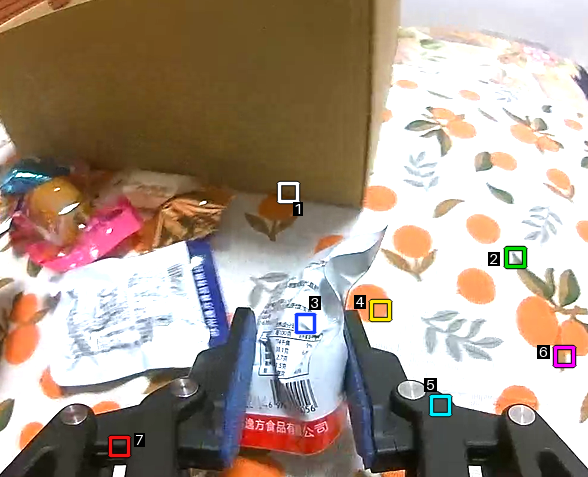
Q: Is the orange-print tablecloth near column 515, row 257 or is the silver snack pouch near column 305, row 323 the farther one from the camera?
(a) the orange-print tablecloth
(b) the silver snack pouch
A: (a) the orange-print tablecloth
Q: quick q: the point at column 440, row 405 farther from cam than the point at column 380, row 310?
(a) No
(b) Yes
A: (a) No
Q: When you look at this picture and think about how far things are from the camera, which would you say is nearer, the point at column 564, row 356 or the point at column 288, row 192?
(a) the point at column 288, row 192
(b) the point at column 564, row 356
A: (b) the point at column 564, row 356
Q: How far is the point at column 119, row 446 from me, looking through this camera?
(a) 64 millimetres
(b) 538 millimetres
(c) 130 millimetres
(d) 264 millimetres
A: (a) 64 millimetres
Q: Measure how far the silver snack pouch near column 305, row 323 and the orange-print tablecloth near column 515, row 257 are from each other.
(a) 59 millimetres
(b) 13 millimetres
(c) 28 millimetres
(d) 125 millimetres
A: (d) 125 millimetres
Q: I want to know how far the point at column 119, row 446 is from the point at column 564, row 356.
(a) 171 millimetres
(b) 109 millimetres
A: (a) 171 millimetres
